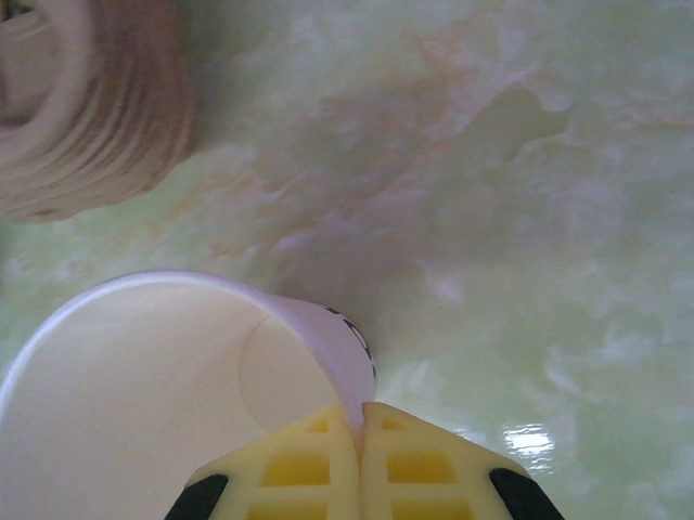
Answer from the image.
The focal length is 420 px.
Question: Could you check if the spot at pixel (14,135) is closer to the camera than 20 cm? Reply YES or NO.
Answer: YES

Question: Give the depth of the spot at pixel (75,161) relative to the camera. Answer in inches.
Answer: Roughly 5.0 in

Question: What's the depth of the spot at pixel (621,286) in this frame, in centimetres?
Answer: Roughly 17.9 cm

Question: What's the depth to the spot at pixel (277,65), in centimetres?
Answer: Roughly 20.1 cm

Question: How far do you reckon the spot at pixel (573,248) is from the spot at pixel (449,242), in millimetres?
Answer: Roughly 53 mm

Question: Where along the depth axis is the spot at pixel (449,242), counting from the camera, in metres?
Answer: Roughly 0.190 m

